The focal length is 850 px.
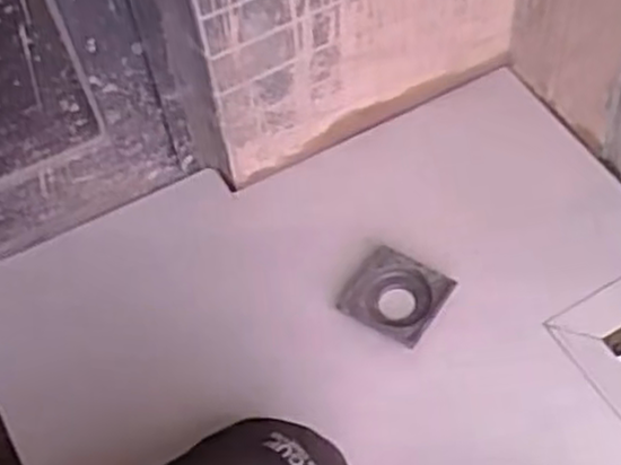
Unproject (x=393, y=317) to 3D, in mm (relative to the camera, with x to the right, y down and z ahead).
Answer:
(92, 94, 921)

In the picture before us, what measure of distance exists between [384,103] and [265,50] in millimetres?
211

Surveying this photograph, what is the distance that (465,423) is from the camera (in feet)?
2.73

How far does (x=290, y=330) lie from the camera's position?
35.23 inches

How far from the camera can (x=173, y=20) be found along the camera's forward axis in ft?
2.79

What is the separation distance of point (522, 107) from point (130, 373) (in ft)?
1.89

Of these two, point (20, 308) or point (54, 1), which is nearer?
point (54, 1)

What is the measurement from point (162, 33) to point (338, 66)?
19.8 centimetres

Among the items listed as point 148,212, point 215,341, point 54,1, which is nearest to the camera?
point 54,1

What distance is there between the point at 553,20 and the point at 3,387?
0.75 metres

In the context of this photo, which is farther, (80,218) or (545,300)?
(80,218)

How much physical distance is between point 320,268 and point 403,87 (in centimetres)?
25.5

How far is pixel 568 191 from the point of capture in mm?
985

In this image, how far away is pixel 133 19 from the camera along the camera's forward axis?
0.85 m

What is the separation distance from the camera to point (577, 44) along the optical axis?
0.99 meters

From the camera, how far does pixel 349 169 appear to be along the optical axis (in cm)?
103.5

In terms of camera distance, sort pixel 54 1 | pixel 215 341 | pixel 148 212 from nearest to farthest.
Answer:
pixel 54 1 < pixel 215 341 < pixel 148 212

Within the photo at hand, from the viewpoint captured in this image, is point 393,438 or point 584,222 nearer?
point 393,438

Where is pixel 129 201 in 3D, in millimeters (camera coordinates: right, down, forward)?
(-210, -34, 1024)

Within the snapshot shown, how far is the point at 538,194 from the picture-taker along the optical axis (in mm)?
987

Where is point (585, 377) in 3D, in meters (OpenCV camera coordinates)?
(0.291, 0.153, 0.864)

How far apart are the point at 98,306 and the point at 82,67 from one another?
0.815 ft

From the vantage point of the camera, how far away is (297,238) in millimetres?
965
